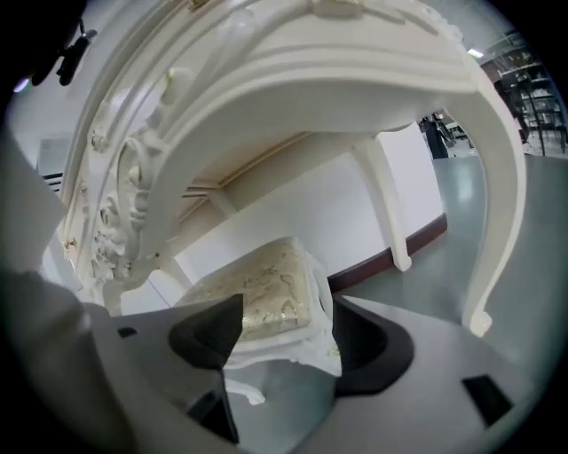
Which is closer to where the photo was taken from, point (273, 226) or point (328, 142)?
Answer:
point (328, 142)
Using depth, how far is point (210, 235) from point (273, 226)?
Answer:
about 293mm
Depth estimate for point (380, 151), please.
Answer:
about 322mm
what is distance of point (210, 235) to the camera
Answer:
about 555mm
